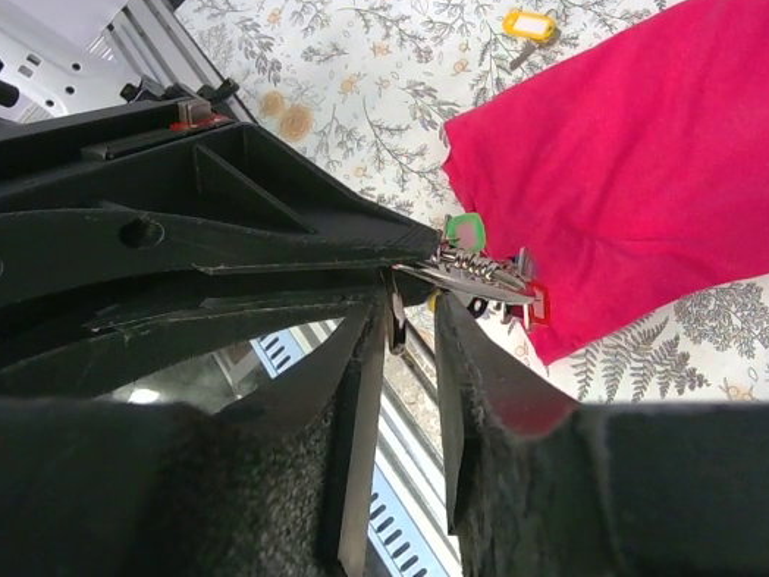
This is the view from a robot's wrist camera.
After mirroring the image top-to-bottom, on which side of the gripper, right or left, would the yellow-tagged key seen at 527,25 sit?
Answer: right
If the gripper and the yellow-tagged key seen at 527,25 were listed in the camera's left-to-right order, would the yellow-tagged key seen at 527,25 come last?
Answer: yes
